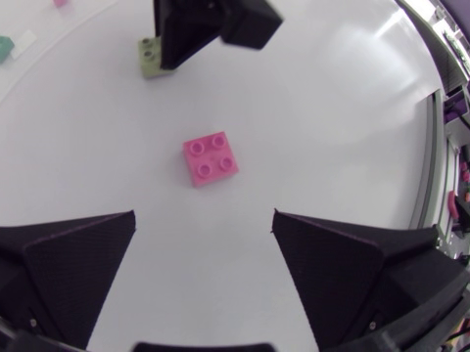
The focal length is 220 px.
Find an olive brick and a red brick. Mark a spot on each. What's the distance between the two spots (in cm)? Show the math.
Olive brick: pixel (152, 57), depth ≈ 16.9 cm
Red brick: pixel (211, 159), depth ≈ 15.4 cm
Gap in the image plane ≈ 9.9 cm
Depth gap = 16.9 - 15.4 = 1.5 cm
Total distance = √(gap in the image plane² + depth gap²) = √(9.9² + 1.5²) = 10.0 cm
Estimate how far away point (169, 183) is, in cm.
16.5
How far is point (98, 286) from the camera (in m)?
0.067
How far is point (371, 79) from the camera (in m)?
0.220
